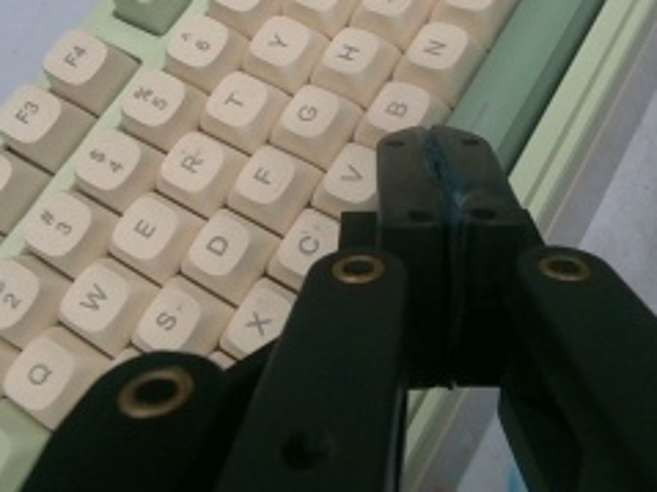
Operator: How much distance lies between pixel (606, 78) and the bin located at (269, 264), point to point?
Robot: bin not found
